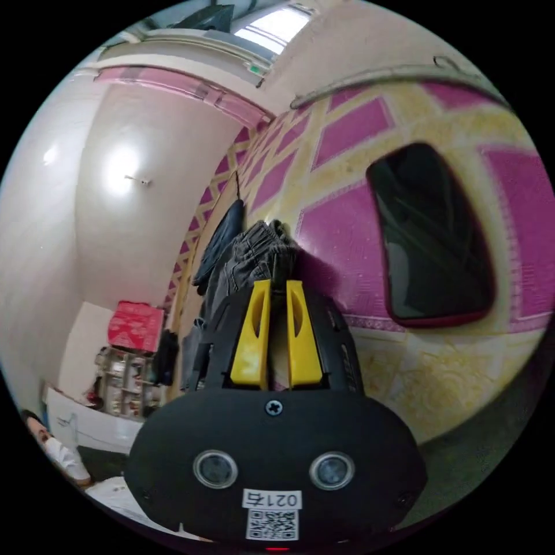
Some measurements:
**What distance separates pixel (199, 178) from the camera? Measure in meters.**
Maybe 1.38 meters.

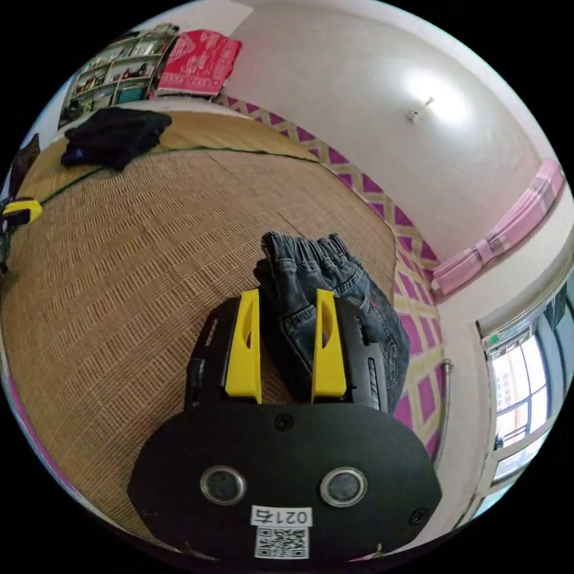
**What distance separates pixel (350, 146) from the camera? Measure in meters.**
Maybe 1.06 meters.

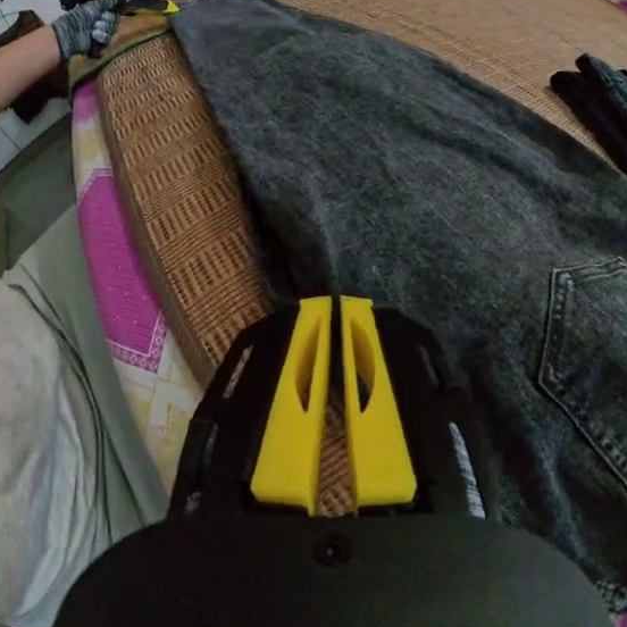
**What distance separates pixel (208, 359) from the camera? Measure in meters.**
Maybe 0.20 meters.

